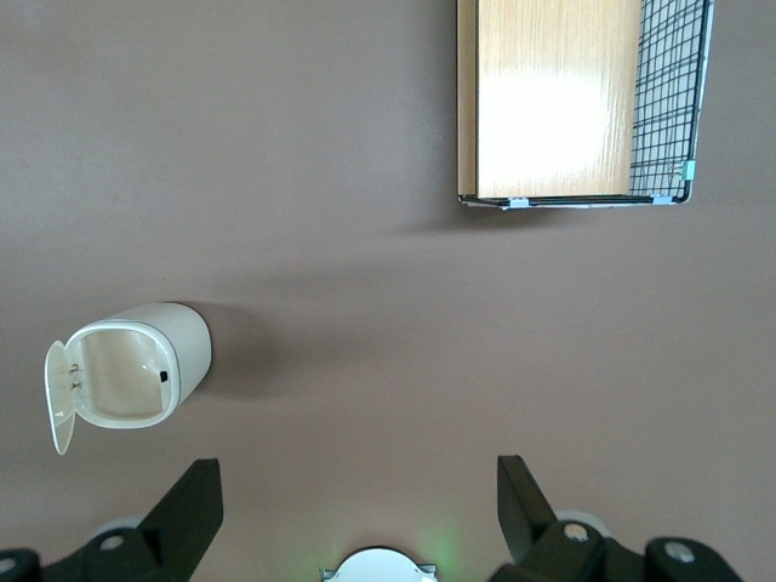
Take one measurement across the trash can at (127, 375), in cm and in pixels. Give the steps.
Actual size ≈ 13.5 cm
Opposite edges: (108, 318), (144, 426)
Size in pixels = √((144 − 108)² + (426 − 318)²) = 114 px
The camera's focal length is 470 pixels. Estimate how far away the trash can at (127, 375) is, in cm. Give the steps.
Distance = focal length × actual size / size in pixels = 470 × 13.5 / 114 = 55.7 cm
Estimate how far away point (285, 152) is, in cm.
62.2
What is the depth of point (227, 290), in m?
0.660
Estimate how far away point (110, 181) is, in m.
0.629
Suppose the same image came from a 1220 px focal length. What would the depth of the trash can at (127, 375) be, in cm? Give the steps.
Distance = focal length × actual size / size in pixels = 1220 × 13.5 / 114 = 144.5 cm
